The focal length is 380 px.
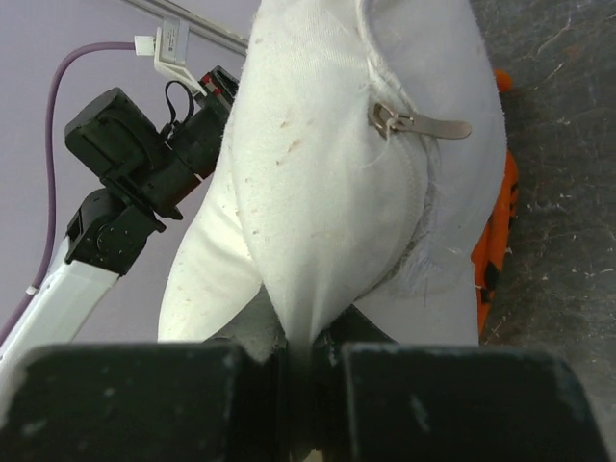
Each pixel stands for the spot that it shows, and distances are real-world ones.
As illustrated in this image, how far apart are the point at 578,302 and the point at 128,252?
0.446 meters

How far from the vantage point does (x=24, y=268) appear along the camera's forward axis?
2.291ft

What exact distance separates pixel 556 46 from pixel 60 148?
0.802m

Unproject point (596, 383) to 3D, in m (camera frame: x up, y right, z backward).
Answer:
(-0.135, 0.256, -0.331)

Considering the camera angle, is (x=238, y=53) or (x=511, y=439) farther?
(x=238, y=53)

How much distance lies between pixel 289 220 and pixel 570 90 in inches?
16.20

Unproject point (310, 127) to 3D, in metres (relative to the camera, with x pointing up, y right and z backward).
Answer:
(0.030, 0.001, -0.108)

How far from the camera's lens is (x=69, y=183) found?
28.56 inches

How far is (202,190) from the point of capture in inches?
34.76

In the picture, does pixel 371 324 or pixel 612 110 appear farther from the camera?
pixel 612 110

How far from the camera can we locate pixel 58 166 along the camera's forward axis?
711 millimetres

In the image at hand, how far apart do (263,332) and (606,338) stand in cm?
37.6

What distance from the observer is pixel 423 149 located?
12.2cm

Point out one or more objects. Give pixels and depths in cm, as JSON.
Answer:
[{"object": "pillow", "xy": [327, 164], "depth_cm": 10.6}]

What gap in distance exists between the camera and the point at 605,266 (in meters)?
0.336

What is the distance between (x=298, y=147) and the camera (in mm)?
107

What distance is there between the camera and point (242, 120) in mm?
115

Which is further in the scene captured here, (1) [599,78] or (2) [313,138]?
(1) [599,78]
